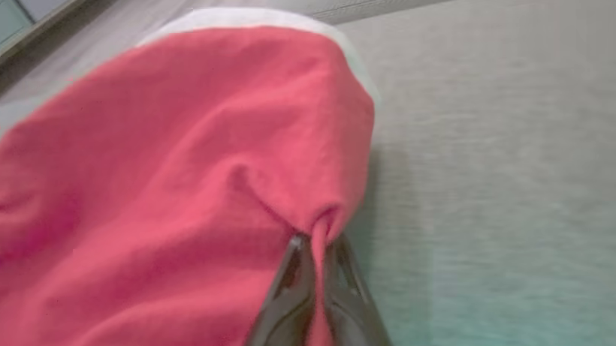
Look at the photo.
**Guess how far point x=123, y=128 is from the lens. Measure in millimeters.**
Approximately 128 millimeters.

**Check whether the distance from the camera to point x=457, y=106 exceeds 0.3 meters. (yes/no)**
No.

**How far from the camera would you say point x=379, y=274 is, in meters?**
Approximately 0.116 meters.

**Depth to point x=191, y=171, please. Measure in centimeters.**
Approximately 11.8 centimeters.

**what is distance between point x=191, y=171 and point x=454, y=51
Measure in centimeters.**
Approximately 15.6 centimeters.

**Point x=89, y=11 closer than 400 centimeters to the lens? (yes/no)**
Yes.

